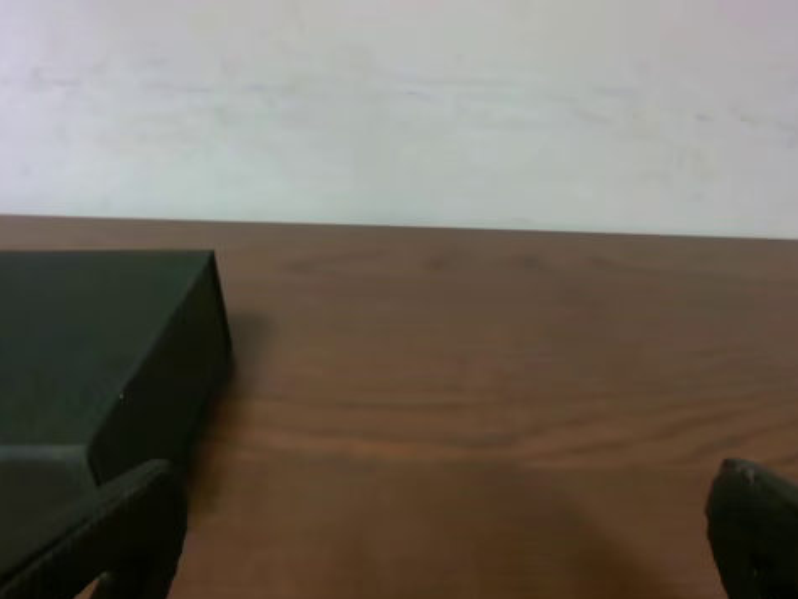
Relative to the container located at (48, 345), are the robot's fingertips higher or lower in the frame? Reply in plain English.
In the frame, the robot's fingertips appear lower than the container located at (48, 345).

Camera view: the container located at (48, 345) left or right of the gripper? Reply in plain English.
Left, that's it.

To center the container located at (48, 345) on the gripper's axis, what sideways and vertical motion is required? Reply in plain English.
You'd move 19.8 cm to the left and 6.2 cm down.

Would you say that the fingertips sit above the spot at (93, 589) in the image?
Yes.

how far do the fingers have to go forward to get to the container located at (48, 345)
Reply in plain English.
Roughly 16.6 cm ahead of the tips.

